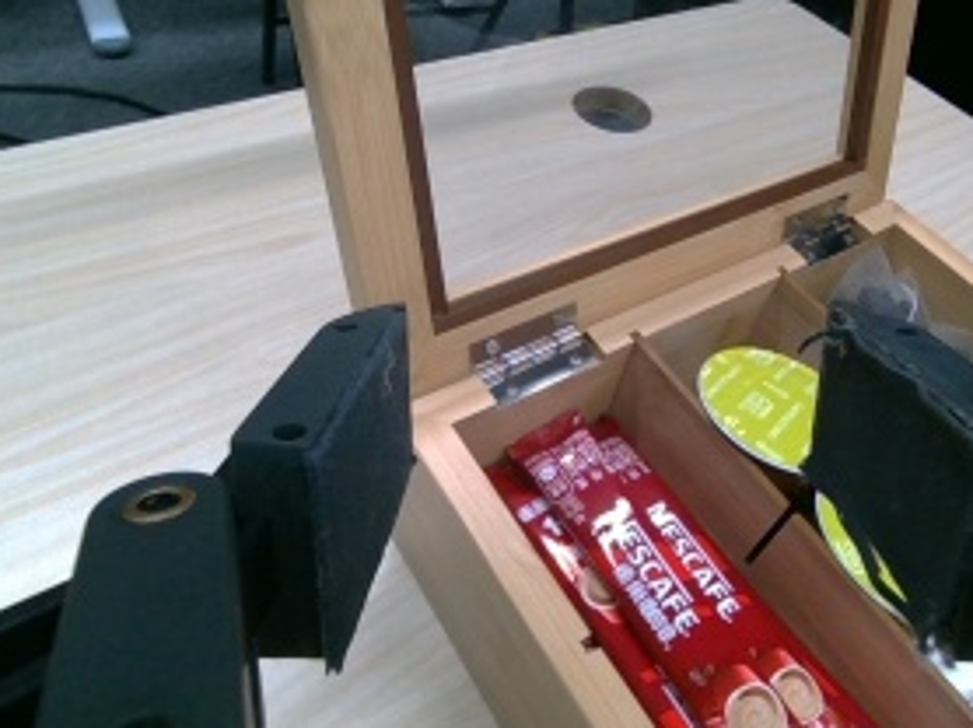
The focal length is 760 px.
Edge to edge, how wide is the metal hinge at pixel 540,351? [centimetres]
1.9 centimeters
